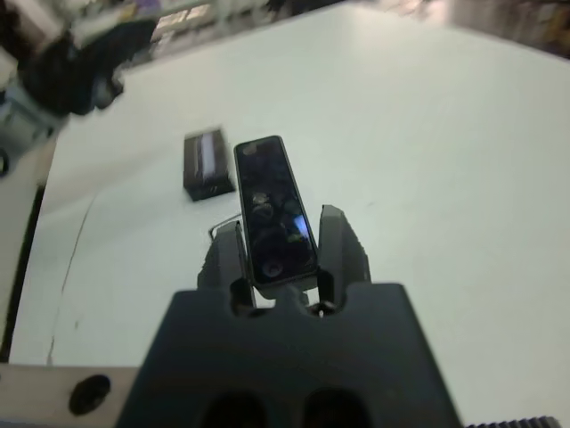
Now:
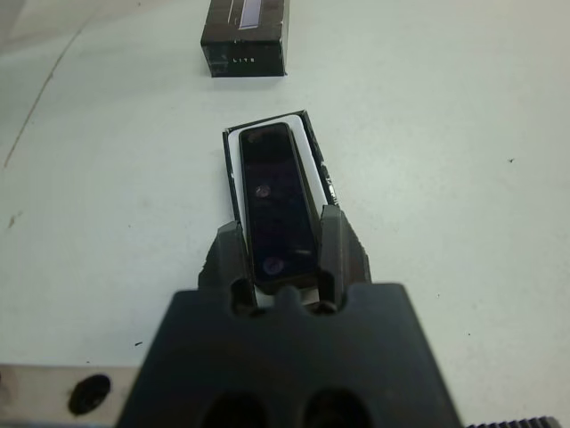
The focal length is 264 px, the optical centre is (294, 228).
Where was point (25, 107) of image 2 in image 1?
[68, 249]
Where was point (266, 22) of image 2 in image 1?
[219, 167]
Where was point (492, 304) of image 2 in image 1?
[378, 277]
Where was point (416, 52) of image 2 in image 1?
[308, 159]
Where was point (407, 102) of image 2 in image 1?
[309, 187]
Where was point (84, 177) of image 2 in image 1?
[122, 280]
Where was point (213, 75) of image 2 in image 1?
[193, 200]
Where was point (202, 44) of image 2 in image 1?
[185, 186]
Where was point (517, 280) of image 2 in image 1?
[389, 261]
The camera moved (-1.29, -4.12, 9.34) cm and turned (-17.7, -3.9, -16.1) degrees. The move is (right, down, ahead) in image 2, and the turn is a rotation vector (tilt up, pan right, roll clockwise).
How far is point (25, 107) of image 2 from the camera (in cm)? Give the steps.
Same point in image 1: (68, 249)
Lens distortion: too large to triangulate
Depth ≈ 18.1 cm
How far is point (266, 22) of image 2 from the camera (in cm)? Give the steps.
Same point in image 1: (219, 167)
Lens distortion: small
Corrected for the turn = (219, 167) rotated by (17.7, 3.9, 16.1) degrees = (263, 55)
Disparity in y = 55 - 22 = 33 px
Pixels from centre = 55 - 228 = -173 px
Depth = (focal length * move down - pixels from centre * move ahead) / disparity = (264 * (-4.12) - (-173) * 9.34) / 33 = (-1087.68 - (-1615.82)) / 33 = 528.14 / 33 = 16.0 cm
